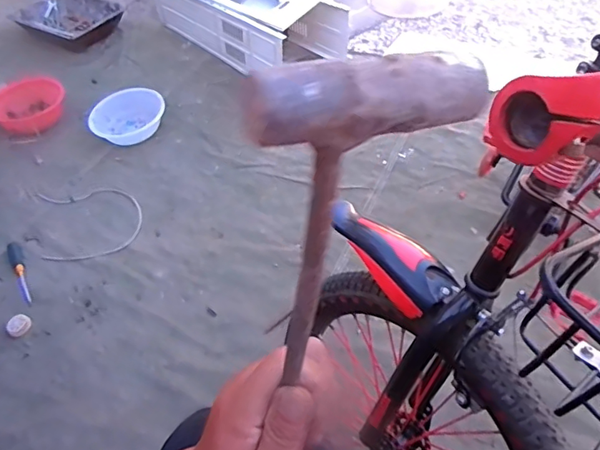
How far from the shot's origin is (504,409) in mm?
555

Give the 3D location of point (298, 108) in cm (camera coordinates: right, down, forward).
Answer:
(0.0, -3.0, 12.8)

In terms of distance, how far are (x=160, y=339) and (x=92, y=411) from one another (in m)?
0.224

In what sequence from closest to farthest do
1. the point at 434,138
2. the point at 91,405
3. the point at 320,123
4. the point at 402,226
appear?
the point at 320,123
the point at 91,405
the point at 402,226
the point at 434,138

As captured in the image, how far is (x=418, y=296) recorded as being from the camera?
614mm

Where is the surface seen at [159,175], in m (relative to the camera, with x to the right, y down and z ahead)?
(-0.471, -0.166, 1.641)

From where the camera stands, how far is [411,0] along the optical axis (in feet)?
7.120

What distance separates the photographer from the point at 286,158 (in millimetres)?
1509

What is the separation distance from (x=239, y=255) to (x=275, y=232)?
130mm

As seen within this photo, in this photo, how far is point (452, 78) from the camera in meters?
0.145

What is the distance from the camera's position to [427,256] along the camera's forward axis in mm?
626

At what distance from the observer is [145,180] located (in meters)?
1.635

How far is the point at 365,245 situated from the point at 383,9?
6.064ft

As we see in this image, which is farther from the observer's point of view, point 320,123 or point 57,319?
point 57,319

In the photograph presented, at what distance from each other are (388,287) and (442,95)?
52.3cm

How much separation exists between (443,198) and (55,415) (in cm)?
110.9

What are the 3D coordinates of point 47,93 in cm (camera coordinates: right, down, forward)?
(-99.0, -51.3, 188.2)

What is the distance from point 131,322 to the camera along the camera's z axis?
1.166 metres

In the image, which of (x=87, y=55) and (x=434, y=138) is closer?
(x=434, y=138)

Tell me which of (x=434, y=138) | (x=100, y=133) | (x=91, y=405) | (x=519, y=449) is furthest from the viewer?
(x=100, y=133)

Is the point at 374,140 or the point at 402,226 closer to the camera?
the point at 402,226

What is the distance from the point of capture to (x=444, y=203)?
1.374 m

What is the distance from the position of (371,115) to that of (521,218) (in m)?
0.408
